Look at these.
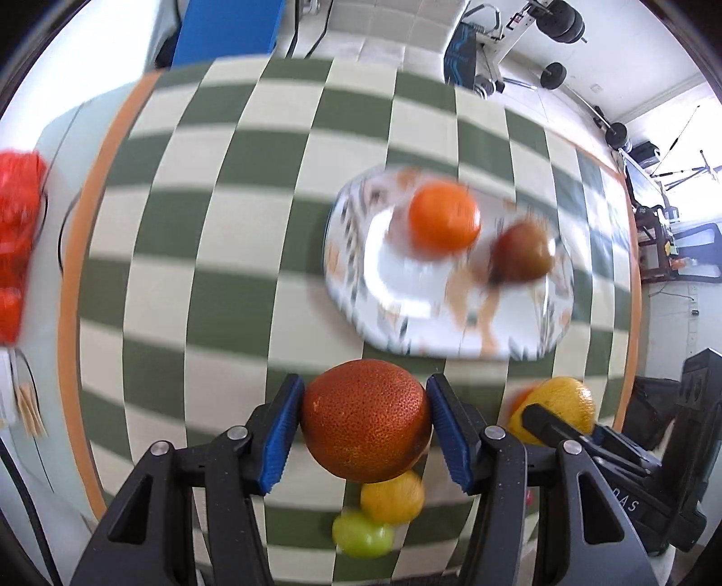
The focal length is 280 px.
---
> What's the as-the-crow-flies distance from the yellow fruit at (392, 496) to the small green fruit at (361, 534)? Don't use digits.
six centimetres
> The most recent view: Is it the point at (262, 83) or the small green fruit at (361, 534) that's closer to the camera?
the small green fruit at (361, 534)
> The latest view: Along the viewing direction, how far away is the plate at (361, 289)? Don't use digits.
twenty-two centimetres
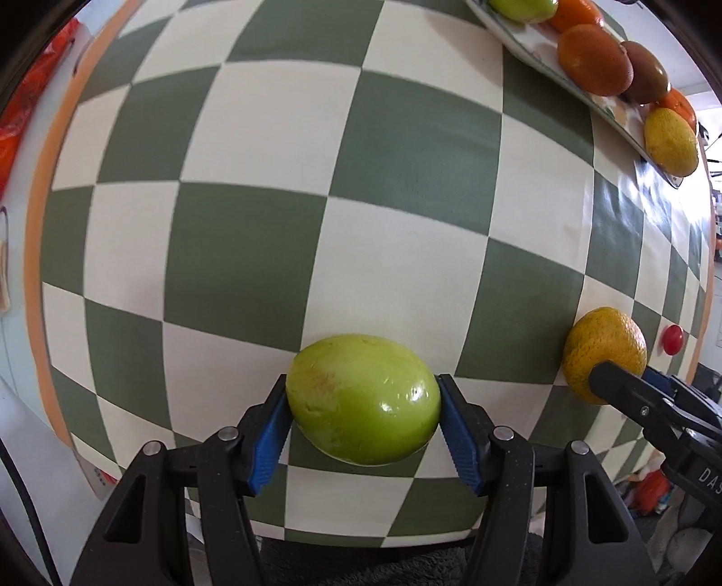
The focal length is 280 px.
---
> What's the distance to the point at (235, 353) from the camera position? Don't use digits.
eleven centimetres
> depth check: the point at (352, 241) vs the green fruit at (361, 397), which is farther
the point at (352, 241)
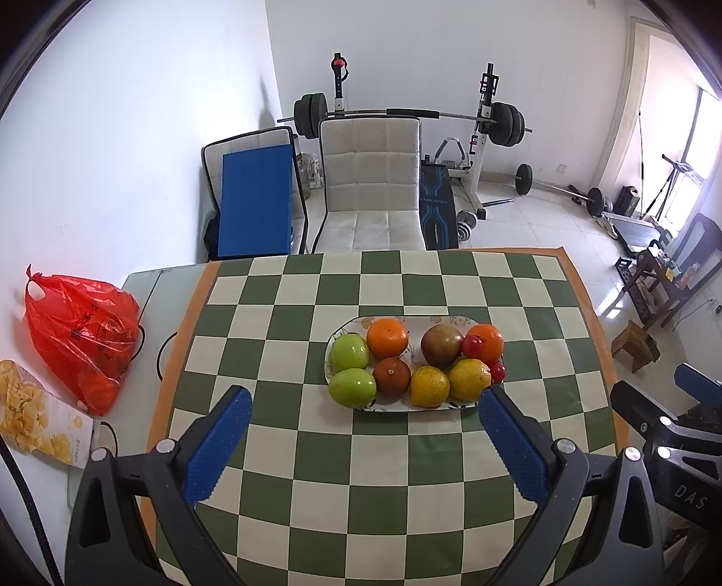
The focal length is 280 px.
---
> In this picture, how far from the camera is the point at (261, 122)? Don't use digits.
one hundred forty-two centimetres
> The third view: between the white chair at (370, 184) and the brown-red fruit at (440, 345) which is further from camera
the white chair
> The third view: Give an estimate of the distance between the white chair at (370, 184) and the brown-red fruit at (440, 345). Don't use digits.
ninety centimetres
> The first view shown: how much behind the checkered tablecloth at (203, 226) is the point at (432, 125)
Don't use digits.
four centimetres
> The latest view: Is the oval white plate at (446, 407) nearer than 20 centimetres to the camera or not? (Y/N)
N
